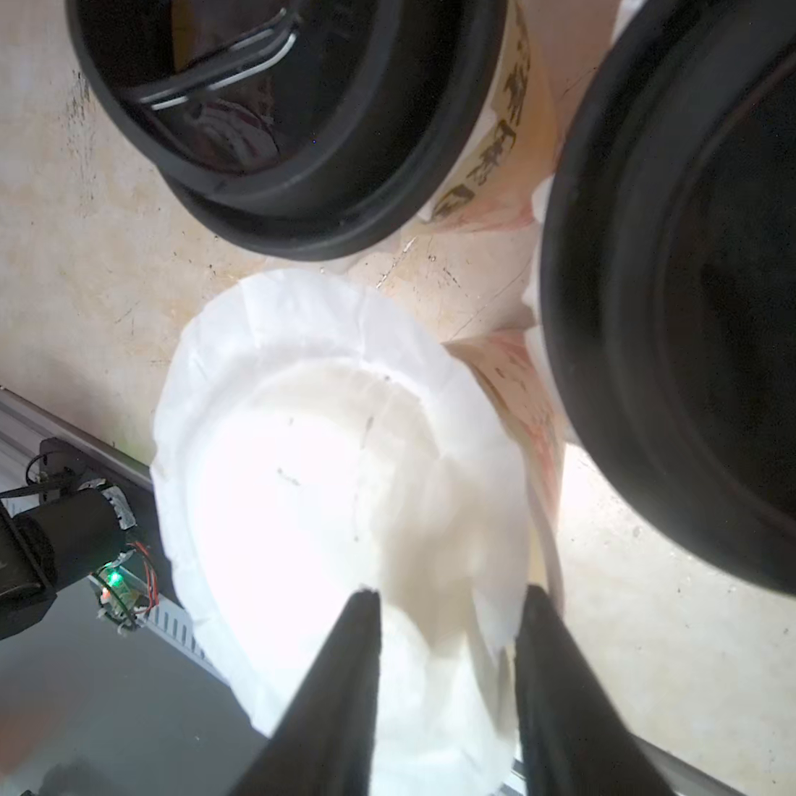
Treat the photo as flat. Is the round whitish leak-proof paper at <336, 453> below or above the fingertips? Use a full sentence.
The round whitish leak-proof paper at <336, 453> appears above the fingertips in the photo.
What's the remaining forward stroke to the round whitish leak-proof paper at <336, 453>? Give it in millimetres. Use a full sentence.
Looking down the gripper's axis, the fingertips are behind the round whitish leak-proof paper at <336, 453> by 26 mm.
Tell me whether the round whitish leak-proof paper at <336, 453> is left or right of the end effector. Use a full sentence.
In this image, the round whitish leak-proof paper at <336, 453> sits on the gripper's left.
